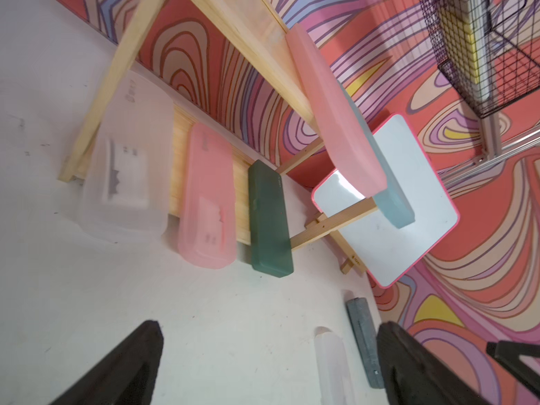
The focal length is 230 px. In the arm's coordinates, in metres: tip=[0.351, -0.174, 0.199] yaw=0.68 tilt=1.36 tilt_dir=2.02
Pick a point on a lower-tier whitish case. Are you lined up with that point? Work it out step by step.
Lower-tier whitish case: at (126, 168)
Spot straight below the gripper: (102, 391)
Gap right in the picture ≈ -0.072 m, ignoring height (the point only appears right of the landing spot because of the viewpoint)
Gap up in the picture ≈ 0.160 m
Picture right, in the arm's axes = (cos(yaw), sin(yaw)) = (cos(0.68), sin(0.68)) = (0.778, 0.629)
Picture up, in the arm's axes = (-sin(yaw), cos(yaw)) = (-0.629, 0.778)
Move = gap right × picture right + gap up × picture up = -0.072 × (0.778, 0.629) + 0.160 × (-0.629, 0.778) = (-0.157, 0.079) m
Target = tip + move = (0.351, -0.174) + (-0.157, 0.079) = (0.194, -0.095) m
Length of the move = √((-0.157)² + 0.079²) = 0.176 m
Lined up (within 0.02 m)? 0.176 ≥ 0.02, so no
